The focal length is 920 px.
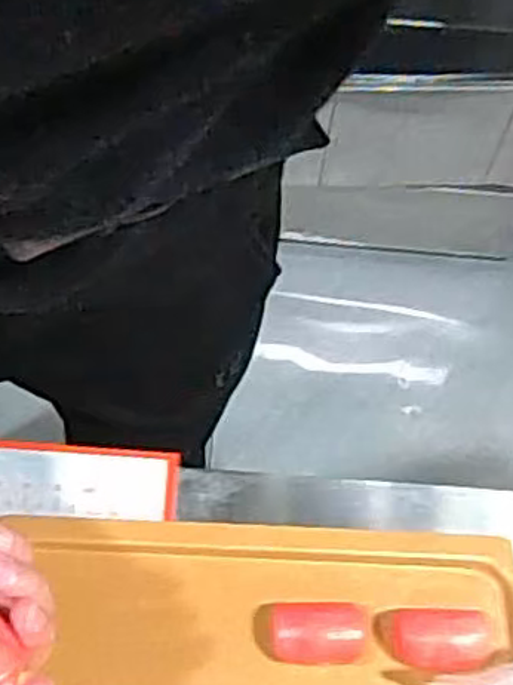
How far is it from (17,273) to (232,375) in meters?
0.259

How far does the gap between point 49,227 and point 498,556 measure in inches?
13.01

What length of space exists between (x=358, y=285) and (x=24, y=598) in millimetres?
1356

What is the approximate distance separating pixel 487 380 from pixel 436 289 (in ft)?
0.615

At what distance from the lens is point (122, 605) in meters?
0.530

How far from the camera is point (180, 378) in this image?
0.719m

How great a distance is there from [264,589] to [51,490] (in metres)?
0.148

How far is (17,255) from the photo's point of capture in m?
0.456

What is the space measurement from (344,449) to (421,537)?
3.044 ft

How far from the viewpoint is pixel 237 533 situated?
564 mm

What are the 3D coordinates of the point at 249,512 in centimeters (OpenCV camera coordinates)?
(-0.5, 10.8, 57.8)

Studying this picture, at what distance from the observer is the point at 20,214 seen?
0.420 meters

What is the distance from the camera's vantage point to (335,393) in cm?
155.2

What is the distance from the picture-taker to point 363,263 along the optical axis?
1.698m

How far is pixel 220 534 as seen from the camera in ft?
1.839

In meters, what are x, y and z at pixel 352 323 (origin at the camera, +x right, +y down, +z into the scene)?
(0.164, -0.029, 1.628)

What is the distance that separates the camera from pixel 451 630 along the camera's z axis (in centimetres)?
51.2

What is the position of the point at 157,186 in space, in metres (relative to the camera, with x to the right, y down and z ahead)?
(-0.048, -0.074, 0.445)
